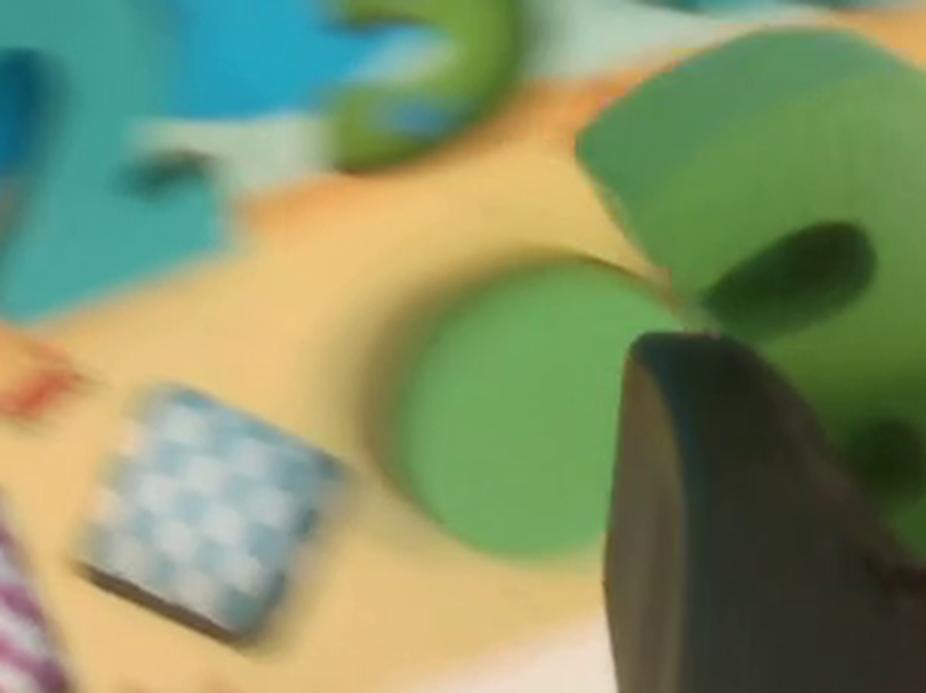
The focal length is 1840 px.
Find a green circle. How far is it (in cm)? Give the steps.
Position in the image: (494, 410)
Endpoints: (464, 540), (569, 262)
Size in pixels = √((569 − 464)² + (540 − 262)²) = 297 px
Actual size ≈ 3.5 cm
Depth = focal length × actual size ÷ size in pixels = 1840 × 3.5 ÷ 297 = 21.7 cm
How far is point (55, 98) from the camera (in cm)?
19.9
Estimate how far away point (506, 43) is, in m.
0.20
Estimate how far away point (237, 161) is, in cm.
20.5
